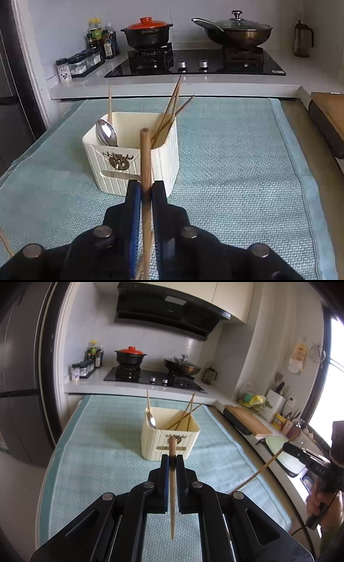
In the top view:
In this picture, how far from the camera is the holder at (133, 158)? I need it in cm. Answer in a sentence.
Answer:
Looking through the camera, the holder at (133, 158) is about 38.6 cm away.
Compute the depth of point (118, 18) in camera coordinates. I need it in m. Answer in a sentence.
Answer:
Seen from the camera, point (118, 18) lies at a depth of 1.231 m.
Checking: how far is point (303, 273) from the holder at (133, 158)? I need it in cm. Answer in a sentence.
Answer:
The holder at (133, 158) lies at a distance from point (303, 273) of about 35.3 cm.
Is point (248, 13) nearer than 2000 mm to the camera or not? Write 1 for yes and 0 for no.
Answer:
1
